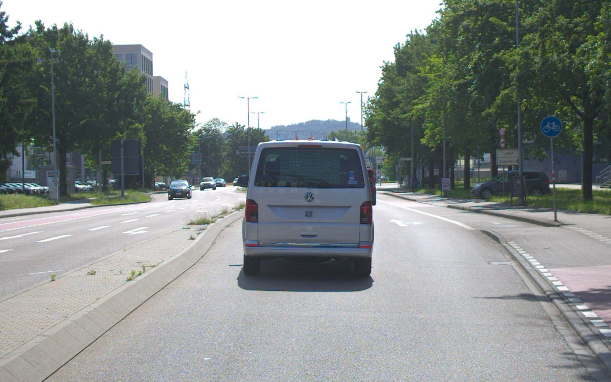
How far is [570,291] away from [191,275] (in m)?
5.40

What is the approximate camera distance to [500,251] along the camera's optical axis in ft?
80.8

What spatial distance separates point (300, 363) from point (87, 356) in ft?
5.72

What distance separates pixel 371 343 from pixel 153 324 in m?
2.39

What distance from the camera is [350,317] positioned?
1311 cm

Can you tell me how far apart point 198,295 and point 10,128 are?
2064 inches

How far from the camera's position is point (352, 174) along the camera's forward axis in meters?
16.4

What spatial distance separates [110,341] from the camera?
426 inches

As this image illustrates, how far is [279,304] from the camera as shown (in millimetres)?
14161

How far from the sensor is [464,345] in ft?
36.3

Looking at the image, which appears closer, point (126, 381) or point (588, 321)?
point (126, 381)

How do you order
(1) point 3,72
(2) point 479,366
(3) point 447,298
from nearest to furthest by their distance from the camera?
(2) point 479,366 → (3) point 447,298 → (1) point 3,72

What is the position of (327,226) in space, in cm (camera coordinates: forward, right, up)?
(1624, 29, -47)

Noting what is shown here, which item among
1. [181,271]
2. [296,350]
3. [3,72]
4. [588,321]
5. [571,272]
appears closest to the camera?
[296,350]

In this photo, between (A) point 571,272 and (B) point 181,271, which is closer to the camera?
(B) point 181,271

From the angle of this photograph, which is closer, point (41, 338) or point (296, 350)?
point (41, 338)

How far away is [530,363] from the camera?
10.1 meters

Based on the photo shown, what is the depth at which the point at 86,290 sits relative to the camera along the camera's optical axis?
13832 mm

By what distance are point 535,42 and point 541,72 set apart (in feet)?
8.43

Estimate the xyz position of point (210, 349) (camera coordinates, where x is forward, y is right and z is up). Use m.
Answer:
(10.49, -0.82, -1.34)

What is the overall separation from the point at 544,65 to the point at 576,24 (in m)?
2.34

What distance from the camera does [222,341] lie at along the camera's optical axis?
10928 mm

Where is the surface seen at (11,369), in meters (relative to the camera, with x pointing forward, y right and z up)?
(8.23, -1.97, -1.19)
